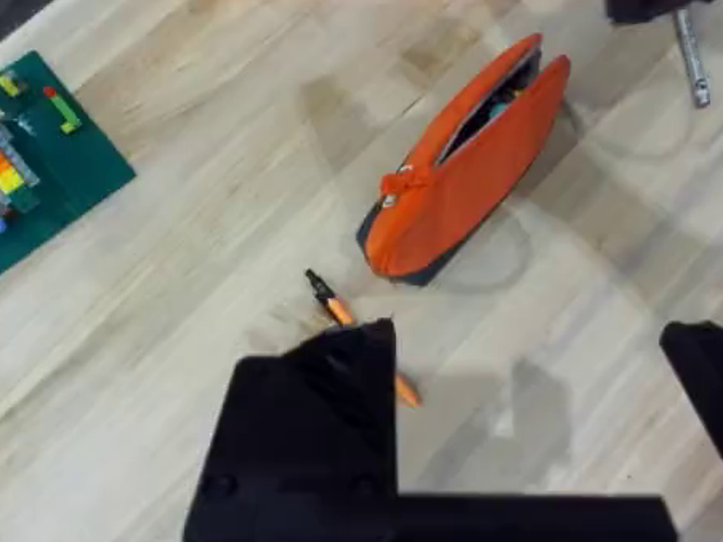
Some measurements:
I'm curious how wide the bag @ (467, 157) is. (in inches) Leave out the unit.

3

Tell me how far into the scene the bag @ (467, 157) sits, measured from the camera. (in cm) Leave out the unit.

43

